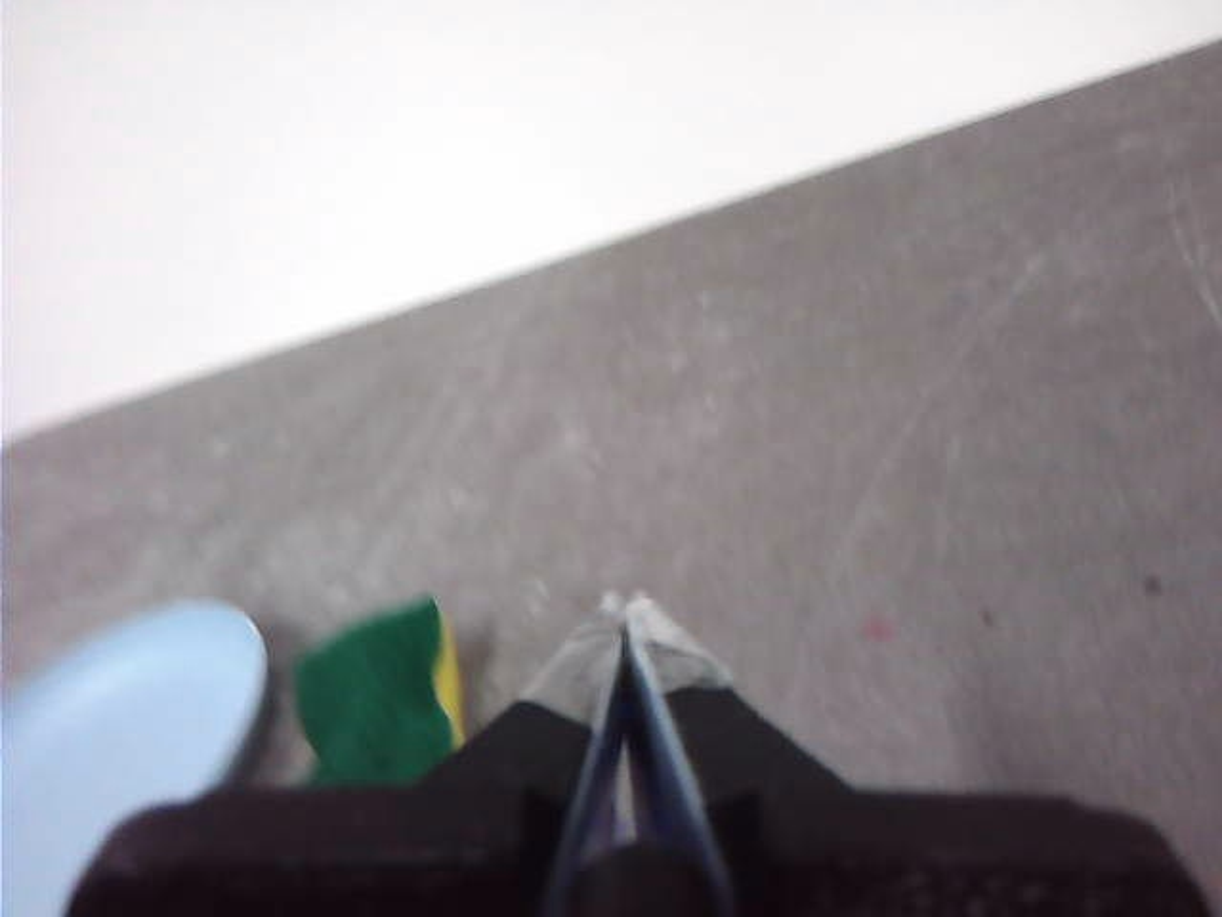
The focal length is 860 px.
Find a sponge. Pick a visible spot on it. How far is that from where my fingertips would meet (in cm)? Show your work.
Where the fingertips would meet: at (625, 622), depth ≈ 13.4 cm
Sponge: at (380, 690), depth ≈ 33.4 cm
Forward = object depth − fingertip depth = 33.4 − 13.4 = 20.0 cm
Right of the fingertips ≈ -9.5 cm
Down from the fingertips ≈ 6.5 cm
Straight-line distance = √(forward² + right² + down²) = √(20.0² + (-9.5)² + 6.5²) = 23.1 cm
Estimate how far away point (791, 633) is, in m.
0.326
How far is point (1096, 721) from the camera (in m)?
0.255
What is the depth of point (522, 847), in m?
0.056
